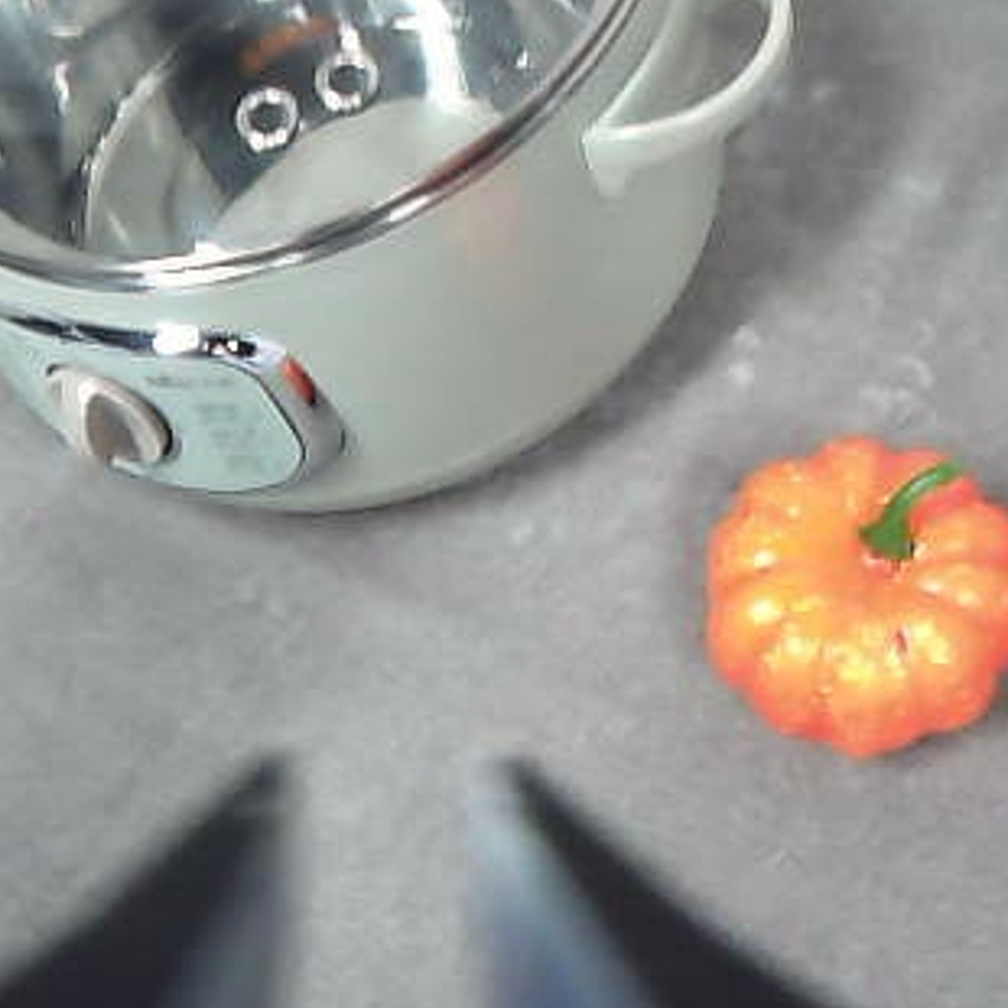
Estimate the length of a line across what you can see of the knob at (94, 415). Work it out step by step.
Physical span ≈ 3.6 cm
Endpoints: (51, 394), (167, 453)
Span in the image = sqrt((167 - 51)^2 + (453 - 394)^2) = 130 px
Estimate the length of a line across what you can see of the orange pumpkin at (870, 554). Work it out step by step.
Physical span ≈ 8.1 cm
Endpoints: (863, 756), (875, 444)
Span in the image = sqrt((875 - 863)^2 + (756 - 444)^2) = 312 px
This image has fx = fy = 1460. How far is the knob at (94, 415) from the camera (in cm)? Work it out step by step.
Depth = focal length * physical span / span in the image = 1460 * 3.6 / 130 = 40.4 cm
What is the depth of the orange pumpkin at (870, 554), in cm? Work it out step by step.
Depth = focal length * physical span / span in the image = 1460 * 8.1 / 312 = 37.9 cm
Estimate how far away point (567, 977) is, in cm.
9.9
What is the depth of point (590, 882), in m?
0.103
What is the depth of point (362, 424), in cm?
41.0
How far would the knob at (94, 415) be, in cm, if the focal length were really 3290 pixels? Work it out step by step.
Depth = focal length * physical span / span in the image = 3290 * 3.6 / 130 = 91.1 cm
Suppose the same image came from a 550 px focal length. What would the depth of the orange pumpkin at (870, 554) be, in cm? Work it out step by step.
Depth = focal length * physical span / span in the image = 550 * 8.1 / 312 = 14.3 cm
